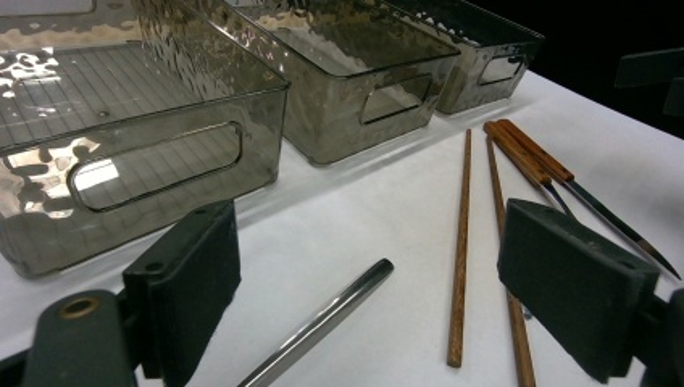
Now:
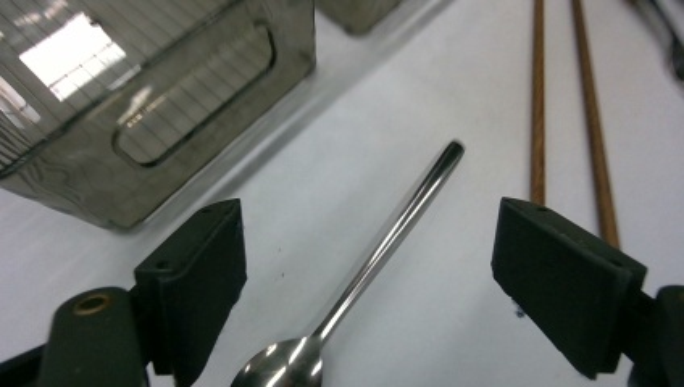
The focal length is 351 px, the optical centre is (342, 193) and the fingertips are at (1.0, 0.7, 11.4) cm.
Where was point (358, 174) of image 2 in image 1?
[290, 272]
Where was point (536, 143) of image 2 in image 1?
[458, 273]
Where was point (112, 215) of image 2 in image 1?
[28, 255]
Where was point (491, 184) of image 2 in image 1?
[414, 302]
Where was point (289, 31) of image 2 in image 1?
[257, 143]
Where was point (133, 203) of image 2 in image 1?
[57, 250]
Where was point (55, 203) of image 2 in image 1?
out of view
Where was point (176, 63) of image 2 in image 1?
[150, 131]
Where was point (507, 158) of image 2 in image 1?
[431, 282]
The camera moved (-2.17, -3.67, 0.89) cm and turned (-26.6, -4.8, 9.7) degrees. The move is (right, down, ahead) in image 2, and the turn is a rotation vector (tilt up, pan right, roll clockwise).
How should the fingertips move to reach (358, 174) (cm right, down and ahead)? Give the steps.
Match in image 1: (290, 272)
Lens distortion: small
Corrected for the turn = (290, 272) rotated by (26.6, 4.8, -9.7) degrees = (320, 112)
Disparity in y = 112 - 174 = -62 px
Pixels from centre = 112 - 193 = -81 px
Depth = (focal length · move down - pixels from centre · move ahead) / disparity = (351 · (-3.67) - (-81) · 0.89) / (-62) = (-1288.17 - (-72.09)) / (-62) = -1216.08 / (-62) = 19.6 cm
Right of the camera = (x - centre x) · depth / focal length = (358 - 342) · 19.6 / 351 = 0.9 cm
Down from the camera = (y - centre y) · depth / focal length = (174 - 193) · 19.6 / 351 = -1.1 cm
Offset = (right, down, depth) - fingertips = (0.9, -1.1, 19.6) - (1.0, 0.7, 11.4) = (-0.1, -1.8, 8.2) cm
Would the fingertips close on that exact spot? no
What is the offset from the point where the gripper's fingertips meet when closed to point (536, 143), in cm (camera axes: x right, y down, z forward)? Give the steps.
Match in image 1: (458, 273)
Lens distortion: small
Corrected for the turn = (458, 273) rotated by (26.6, 4.8, -9.7) degrees = (492, 83)
Disparity in y = 83 - 143 = -60 px
Pixels from centre = 83 - 193 = -110 px
Depth = (focal length · move down - pixels from centre · move ahead) / disparity = (351 · (-3.67) - (-110) · 0.89) / (-60) = (-1288.17 - (-97.9)) / (-60) = -1190.27 / (-60) = 19.8 cm
Right of the camera = (x - centre x) · depth / focal length = (536 - 342) · 19.8 / 351 = 10.9 cm
Down from the camera = (y - centre y) · depth / focal length = (143 - 193) · 19.8 / 351 = -2.8 cm
Offset = (right, down, depth) - fingertips = (10.9, -2.8, 19.8) - (1.0, 0.7, 11.4) = (9.9, -3.5, 8.4) cm
Would the fingertips close on that exact spot? no
